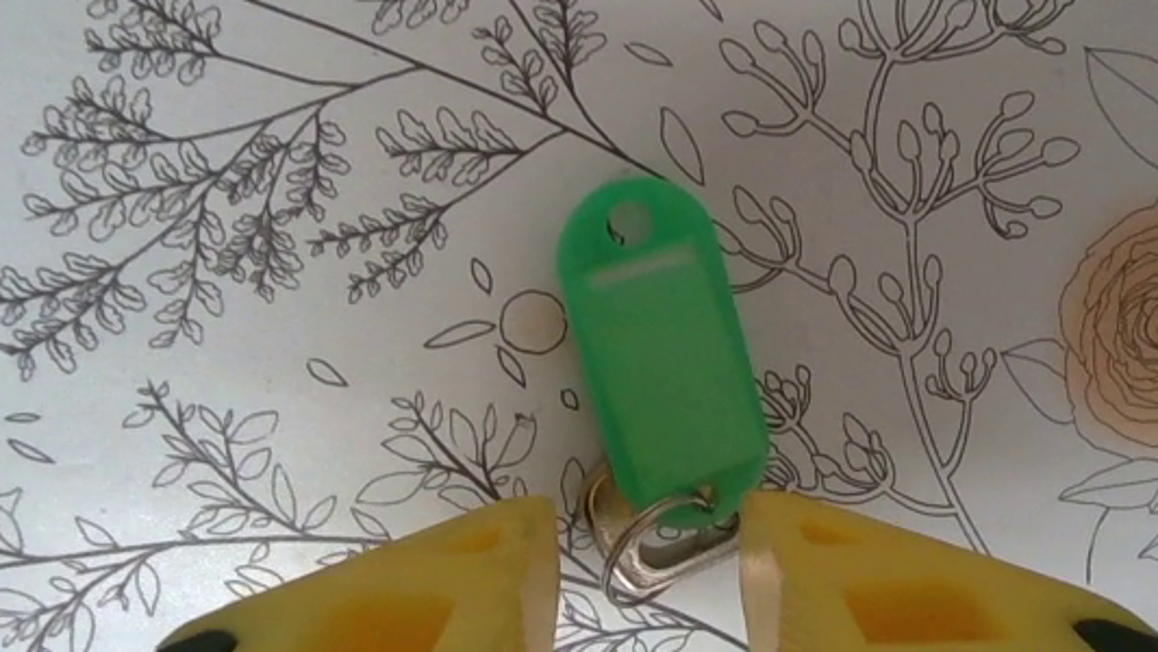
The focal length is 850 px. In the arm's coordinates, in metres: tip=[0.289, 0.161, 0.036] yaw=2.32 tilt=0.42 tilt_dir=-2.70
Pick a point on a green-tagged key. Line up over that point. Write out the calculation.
Green-tagged key: at (650, 307)
Spot straight below the gripper: (629, 471)
Gap right in the picture ≈ 0.003 m
Gap up in the picture ≈ 0.022 m
Picture right, in the arm's axes = (cos(yaw), sin(yaw)) = (cos(2.32), sin(2.32)) = (-0.681, 0.732)
Picture up, in the arm's axes = (-sin(yaw), cos(yaw)) = (-0.732, -0.681)
Move = gap right × picture right + gap up × picture up = 0.003 × (-0.681, 0.732) + 0.022 × (-0.732, -0.681) = (-0.018, -0.013) m
New position = tip + move = (0.289, 0.161) + (-0.018, -0.013) = (0.271, 0.148) m
Distance to move = √((-0.018)² + (-0.013)²) = 0.022 m
Lined up already (within 0.02 m)? 0.022 ≥ 0.02, so no
